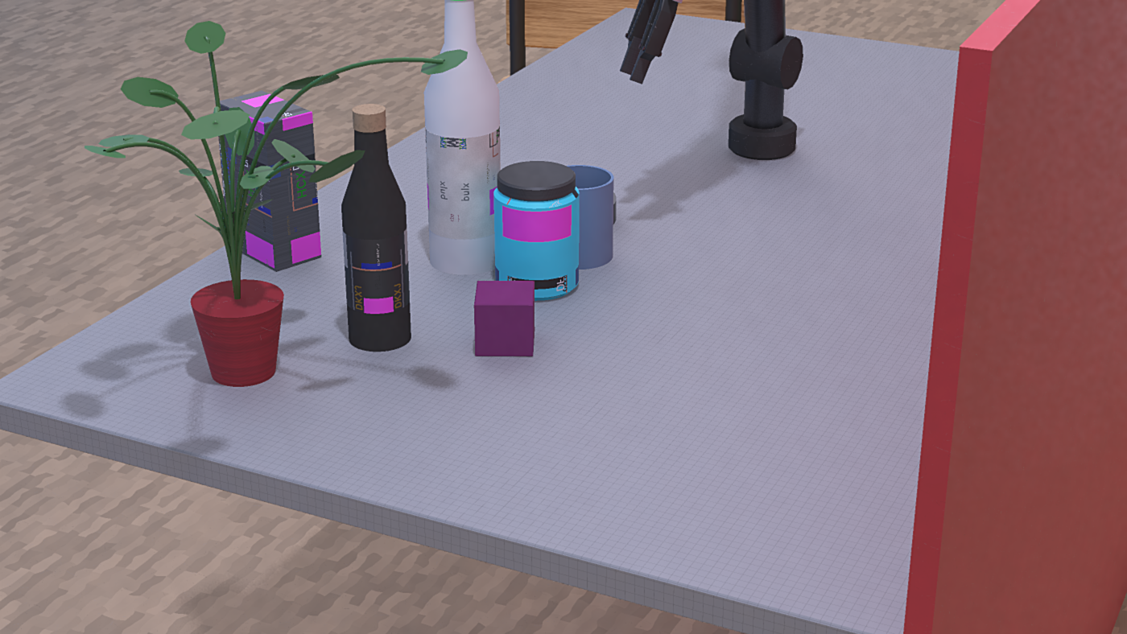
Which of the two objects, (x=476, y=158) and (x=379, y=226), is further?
(x=476, y=158)

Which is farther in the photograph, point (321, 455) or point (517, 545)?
point (321, 455)

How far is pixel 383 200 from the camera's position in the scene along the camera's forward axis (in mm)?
1653

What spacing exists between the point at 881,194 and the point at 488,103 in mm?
523

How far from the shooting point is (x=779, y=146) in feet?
7.128

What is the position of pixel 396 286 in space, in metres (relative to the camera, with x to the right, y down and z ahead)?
(-0.156, -0.029, 1.690)

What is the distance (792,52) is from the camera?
214.3 centimetres

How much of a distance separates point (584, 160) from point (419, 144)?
0.211 metres

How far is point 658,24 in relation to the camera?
5.994ft

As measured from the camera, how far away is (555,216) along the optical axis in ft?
5.823

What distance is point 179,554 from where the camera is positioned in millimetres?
2650

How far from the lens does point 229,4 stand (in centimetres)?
534.2

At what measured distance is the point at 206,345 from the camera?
163.4 cm

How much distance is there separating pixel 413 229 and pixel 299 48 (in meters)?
3.074

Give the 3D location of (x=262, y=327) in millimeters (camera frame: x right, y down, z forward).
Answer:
(-270, 10, 1621)

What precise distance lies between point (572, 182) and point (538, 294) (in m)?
0.117

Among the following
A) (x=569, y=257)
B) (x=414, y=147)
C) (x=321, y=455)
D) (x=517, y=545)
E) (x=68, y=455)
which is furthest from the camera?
(x=68, y=455)
